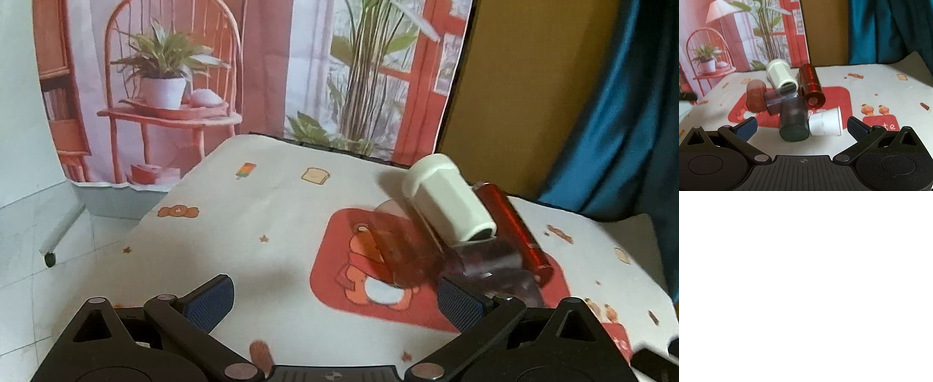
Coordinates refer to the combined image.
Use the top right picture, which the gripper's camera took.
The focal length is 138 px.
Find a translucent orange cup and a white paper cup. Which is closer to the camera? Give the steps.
Translucent orange cup: at (755, 97), depth ≈ 37.6 cm
White paper cup: at (825, 123), depth ≈ 26.8 cm
Compare the depths: 26.8 < 37.6
Closer to the camera: white paper cup
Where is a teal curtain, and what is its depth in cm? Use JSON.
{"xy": [897, 11], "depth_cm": 32.5}
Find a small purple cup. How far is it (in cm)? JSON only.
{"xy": [775, 102], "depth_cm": 35.2}
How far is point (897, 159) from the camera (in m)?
0.047
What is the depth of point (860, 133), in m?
0.099
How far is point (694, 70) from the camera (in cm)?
83.2
